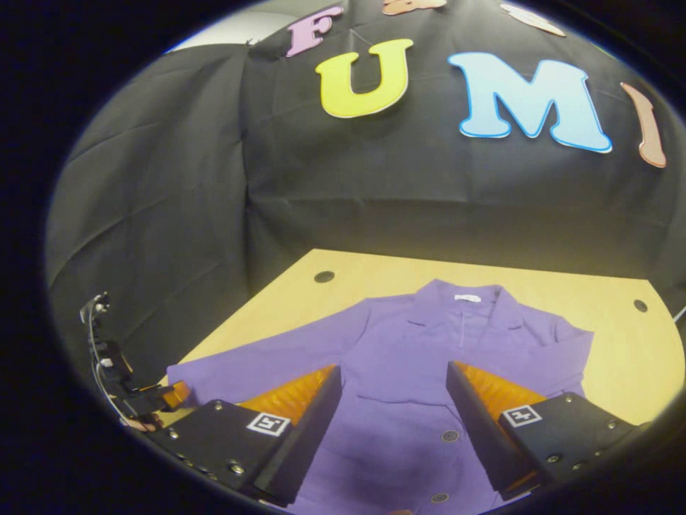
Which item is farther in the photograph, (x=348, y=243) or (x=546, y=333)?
(x=348, y=243)

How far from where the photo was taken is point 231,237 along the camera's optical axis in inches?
34.07

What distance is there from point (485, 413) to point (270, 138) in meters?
0.88

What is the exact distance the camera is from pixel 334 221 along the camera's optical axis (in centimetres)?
68.7

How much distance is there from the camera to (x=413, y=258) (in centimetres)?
60.7

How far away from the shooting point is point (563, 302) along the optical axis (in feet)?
0.94

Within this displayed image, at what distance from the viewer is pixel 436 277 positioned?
0.48m

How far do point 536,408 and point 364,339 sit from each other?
320mm

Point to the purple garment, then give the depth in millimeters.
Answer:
[399,371], 280 millimeters

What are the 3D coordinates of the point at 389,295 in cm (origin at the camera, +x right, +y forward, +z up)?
(9.5, 45.9, -8.8)

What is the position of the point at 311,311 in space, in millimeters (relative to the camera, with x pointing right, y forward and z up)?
(-69, 462, -126)

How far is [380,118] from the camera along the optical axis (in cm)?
47.3

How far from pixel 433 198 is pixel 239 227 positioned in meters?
0.76

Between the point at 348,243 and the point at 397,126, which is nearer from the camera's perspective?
the point at 397,126

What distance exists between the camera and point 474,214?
0.45 m

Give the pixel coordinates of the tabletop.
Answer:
[614,343]

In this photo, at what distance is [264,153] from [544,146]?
2.765ft

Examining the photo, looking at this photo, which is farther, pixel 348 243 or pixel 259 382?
pixel 348 243

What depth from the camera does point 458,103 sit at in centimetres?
35.2
